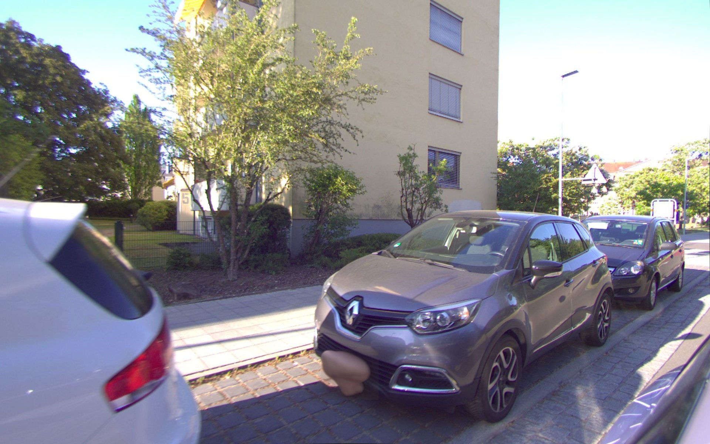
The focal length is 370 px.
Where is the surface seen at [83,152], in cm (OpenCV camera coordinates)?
(-2422, -566, 3333)

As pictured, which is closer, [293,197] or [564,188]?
[293,197]

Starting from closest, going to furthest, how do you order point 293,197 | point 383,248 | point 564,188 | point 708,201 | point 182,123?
point 383,248, point 182,123, point 293,197, point 564,188, point 708,201

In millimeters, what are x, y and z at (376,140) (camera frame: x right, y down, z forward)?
(892, -2532, 12515)

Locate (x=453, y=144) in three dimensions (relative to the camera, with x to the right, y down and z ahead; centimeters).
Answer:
(427, -289, 1516)

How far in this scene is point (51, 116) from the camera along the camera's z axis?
102ft

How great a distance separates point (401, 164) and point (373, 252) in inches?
368

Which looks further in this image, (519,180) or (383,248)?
(519,180)

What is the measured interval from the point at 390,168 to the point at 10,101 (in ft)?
32.3

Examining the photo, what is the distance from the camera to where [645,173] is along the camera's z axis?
4691 cm

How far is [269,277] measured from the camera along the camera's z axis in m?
7.39

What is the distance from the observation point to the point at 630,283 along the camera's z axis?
6.03 metres

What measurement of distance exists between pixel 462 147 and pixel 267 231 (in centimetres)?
1022

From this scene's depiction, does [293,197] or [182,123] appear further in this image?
[293,197]

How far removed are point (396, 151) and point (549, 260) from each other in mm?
9593

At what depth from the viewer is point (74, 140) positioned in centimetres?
3072

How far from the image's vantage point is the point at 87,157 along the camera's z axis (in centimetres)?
3306

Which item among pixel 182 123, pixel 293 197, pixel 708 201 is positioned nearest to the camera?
pixel 182 123

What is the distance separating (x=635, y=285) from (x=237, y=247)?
700 centimetres

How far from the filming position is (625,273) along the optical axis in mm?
6127

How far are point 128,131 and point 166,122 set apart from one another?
44.4 inches

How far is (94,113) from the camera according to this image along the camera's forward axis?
5.73m

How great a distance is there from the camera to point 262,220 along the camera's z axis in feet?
23.2
